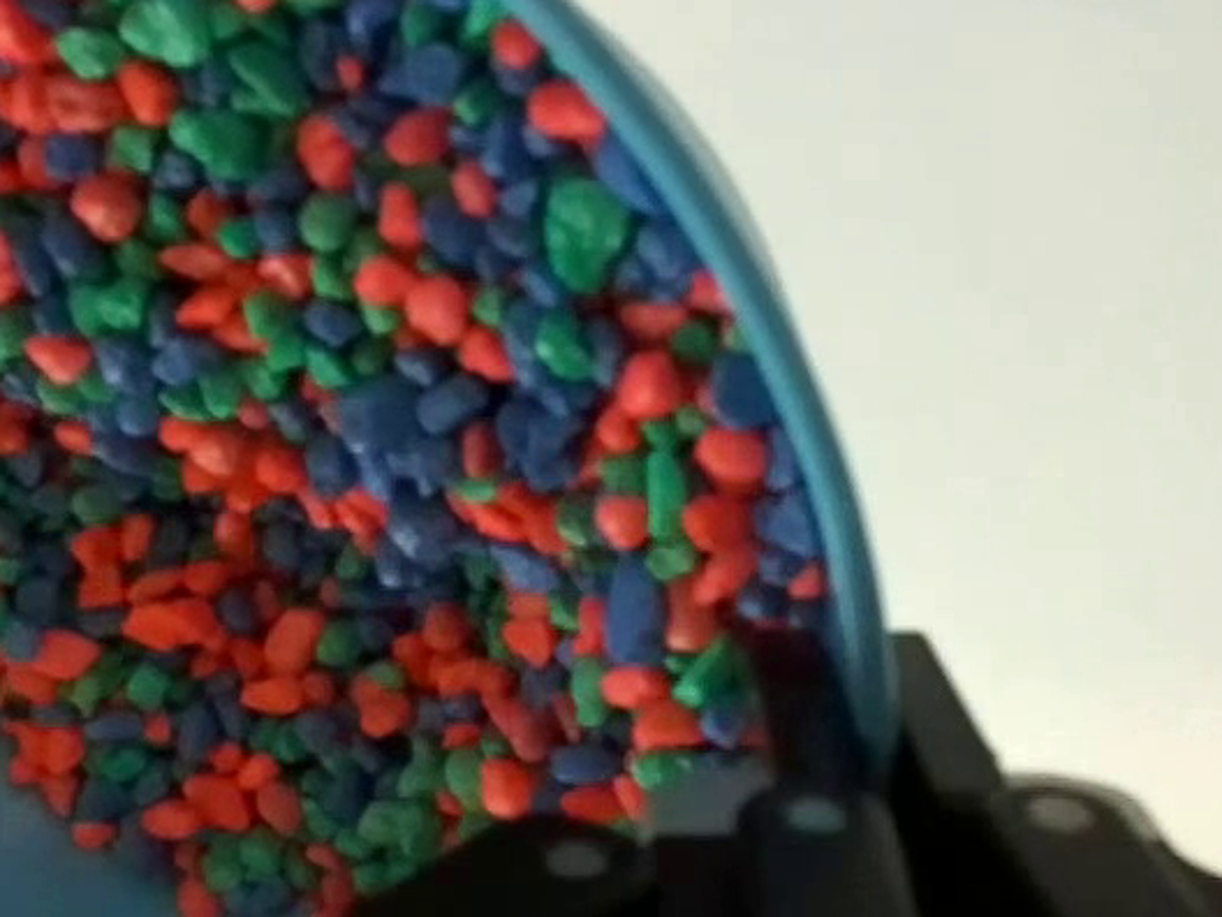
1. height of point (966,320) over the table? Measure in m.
0.000 metres
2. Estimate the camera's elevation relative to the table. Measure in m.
0.261 metres
